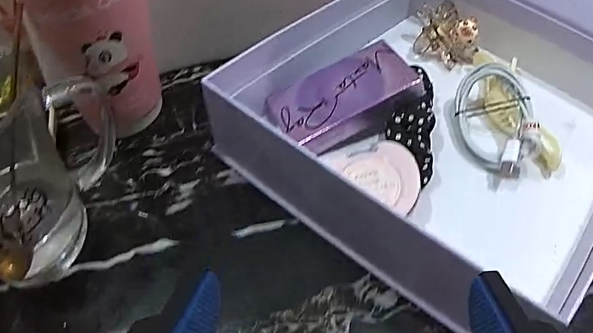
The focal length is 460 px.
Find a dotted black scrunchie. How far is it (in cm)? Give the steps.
Position in the image: (412, 119)
Opposite edges: (385, 125), (434, 128)
Span in the image = sqrt((434 - 385)^2 + (128 - 125)^2) = 49 px
Real span: about 3.0 cm
Distance = focal length * real span / span in the image = 460 * 3.0 / 49 = 28.2 cm
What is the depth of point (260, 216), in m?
0.26
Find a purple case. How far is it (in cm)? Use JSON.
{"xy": [342, 99], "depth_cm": 28.0}
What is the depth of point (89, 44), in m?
0.23
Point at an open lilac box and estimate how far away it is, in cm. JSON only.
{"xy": [400, 263], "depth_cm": 21.5}
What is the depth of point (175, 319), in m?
0.09
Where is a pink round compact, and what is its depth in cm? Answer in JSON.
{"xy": [379, 176], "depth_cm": 24.7}
